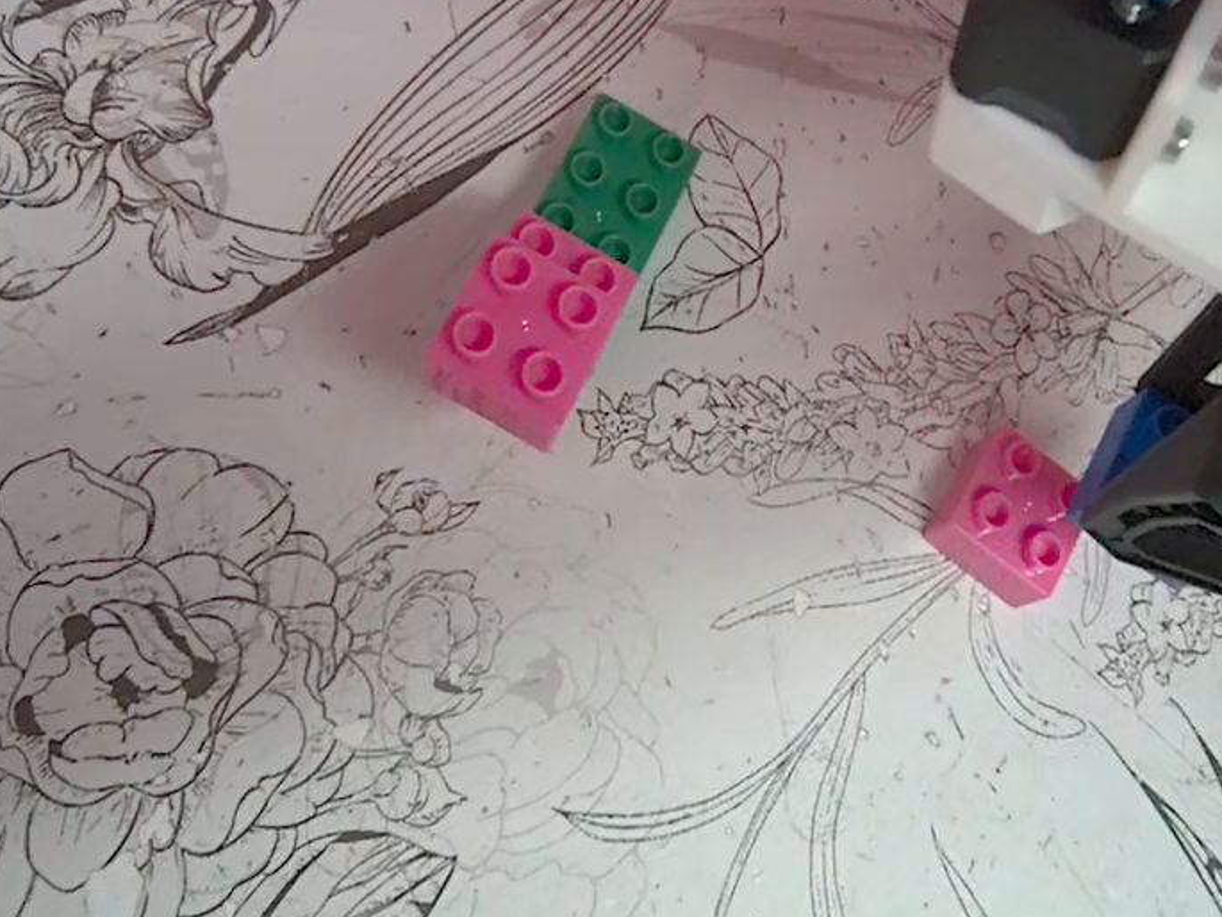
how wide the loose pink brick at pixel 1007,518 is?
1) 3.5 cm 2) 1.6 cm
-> 1
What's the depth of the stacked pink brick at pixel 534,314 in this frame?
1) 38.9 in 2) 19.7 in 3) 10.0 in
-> 3
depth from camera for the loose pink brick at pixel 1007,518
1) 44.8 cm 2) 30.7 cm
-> 2
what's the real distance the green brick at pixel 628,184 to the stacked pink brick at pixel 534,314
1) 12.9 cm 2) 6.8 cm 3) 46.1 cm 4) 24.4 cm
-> 2
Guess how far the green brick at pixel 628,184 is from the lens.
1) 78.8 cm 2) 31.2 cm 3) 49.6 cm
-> 2
